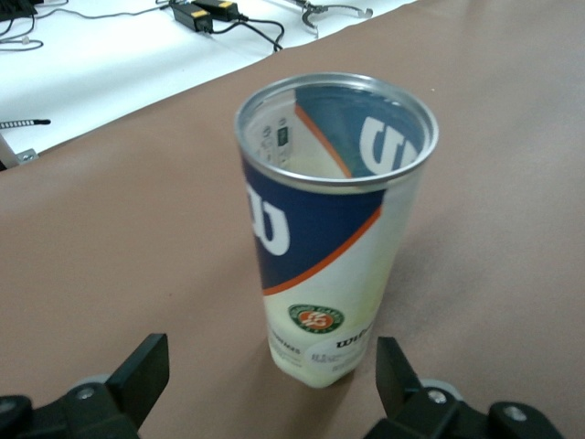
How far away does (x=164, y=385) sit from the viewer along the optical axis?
149 mm

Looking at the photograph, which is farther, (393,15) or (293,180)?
(393,15)

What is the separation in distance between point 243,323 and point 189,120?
334 millimetres

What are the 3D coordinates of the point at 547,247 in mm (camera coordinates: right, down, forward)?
(251, 24, 350)

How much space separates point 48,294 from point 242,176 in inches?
9.02

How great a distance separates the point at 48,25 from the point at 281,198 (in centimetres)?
97.9

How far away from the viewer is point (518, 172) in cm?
42.7

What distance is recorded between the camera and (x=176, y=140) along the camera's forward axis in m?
0.479

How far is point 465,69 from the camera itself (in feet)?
2.003

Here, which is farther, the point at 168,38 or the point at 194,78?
the point at 168,38

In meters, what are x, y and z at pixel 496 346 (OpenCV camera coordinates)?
(0.162, 0.099, 0.283)

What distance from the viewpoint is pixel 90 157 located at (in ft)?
1.493

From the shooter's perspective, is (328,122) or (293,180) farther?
(328,122)

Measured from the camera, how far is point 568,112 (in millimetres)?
514

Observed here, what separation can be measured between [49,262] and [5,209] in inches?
4.30

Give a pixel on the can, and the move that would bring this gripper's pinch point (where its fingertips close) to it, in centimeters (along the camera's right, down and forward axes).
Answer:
[333, 230], offset (2.4, -6.0, -3.6)

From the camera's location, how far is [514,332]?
0.291 meters

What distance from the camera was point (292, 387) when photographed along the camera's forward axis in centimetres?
26.5
